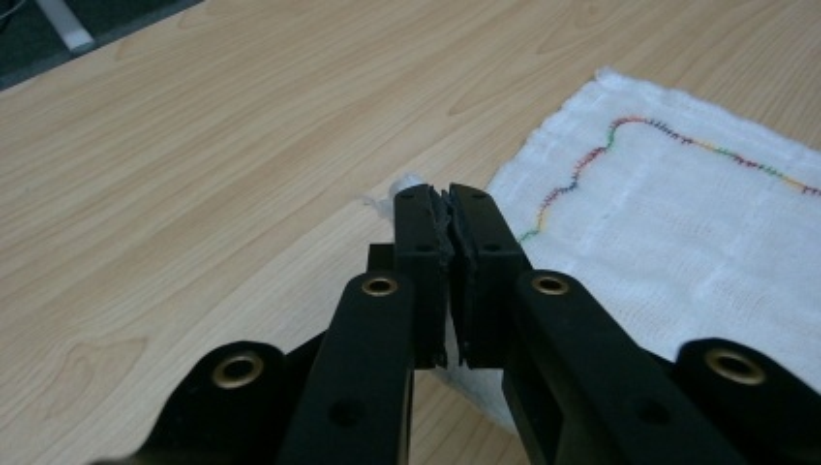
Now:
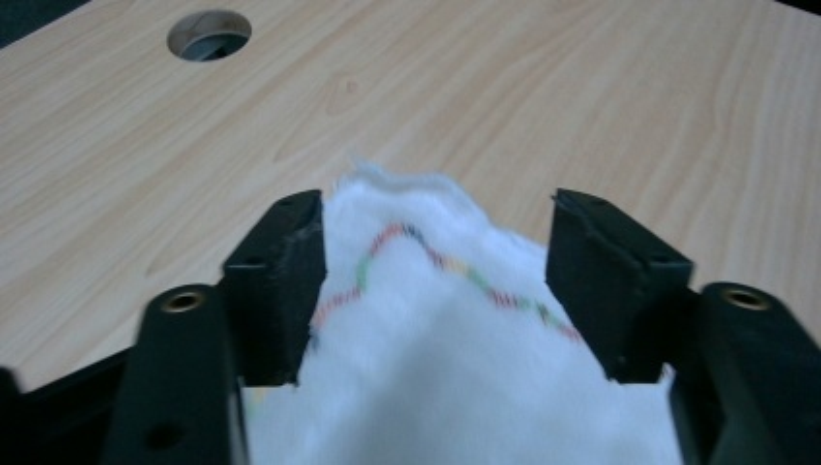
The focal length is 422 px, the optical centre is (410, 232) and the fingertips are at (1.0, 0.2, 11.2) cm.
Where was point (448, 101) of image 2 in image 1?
[679, 30]
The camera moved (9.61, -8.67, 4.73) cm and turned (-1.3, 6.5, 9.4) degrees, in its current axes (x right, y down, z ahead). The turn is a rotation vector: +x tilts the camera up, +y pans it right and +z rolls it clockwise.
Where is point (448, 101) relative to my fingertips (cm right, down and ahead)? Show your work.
Match in image 1: (679, 30)
Lens distortion: small
With the camera's turn undone = (679, 30) rotated by (1.3, -6.5, -9.4) degrees = (584, -5)
Parallax in x = 584 - 448 = 136 px
Pixels from centre = 584 - 410 = 174 px
Depth = (focal length * move right - pixels from centre * move ahead) / parallax = (422 * 9.61 - 174 * 4.73) / 136 = (4055.42 - 823.02) / 136 = 3232.4 / 136 = 23.8 cm
Right of the camera = (x - centre x) * depth / focal length = (448 - 410) * 23.8 / 422 = 2.1 cm
Down from the camera = (y - centre y) * depth / focal length = (101 - 232) * 23.8 / 422 = -7.4 cm
Offset = (right, down, depth) - fingertips = (2.1, -7.4, 23.8) - (1.0, 0.2, 11.2) = (1.1, -7.6, 12.6) cm
Would the fingertips close on that exact spot? no
